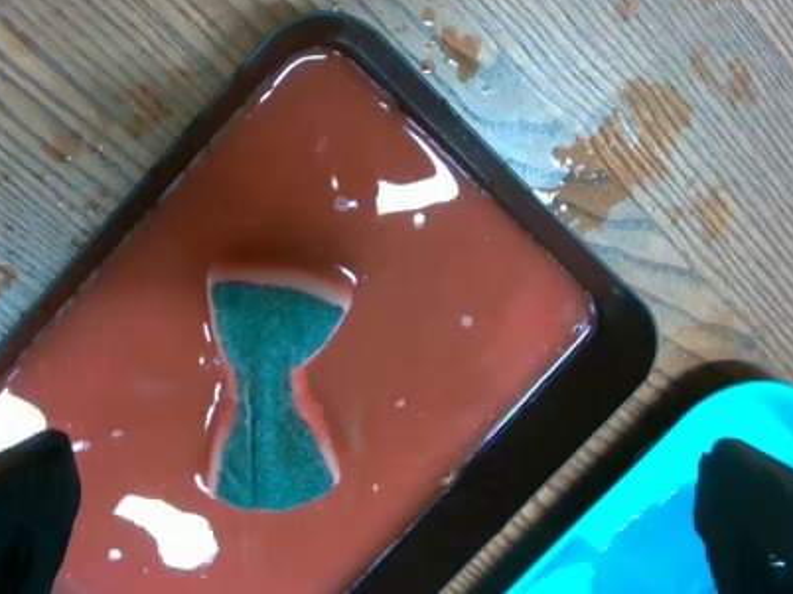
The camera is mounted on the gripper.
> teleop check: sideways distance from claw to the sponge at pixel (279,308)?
left by 3.8 centimeters
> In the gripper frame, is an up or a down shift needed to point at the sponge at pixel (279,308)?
down
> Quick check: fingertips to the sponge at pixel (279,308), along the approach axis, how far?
about 12.2 centimeters
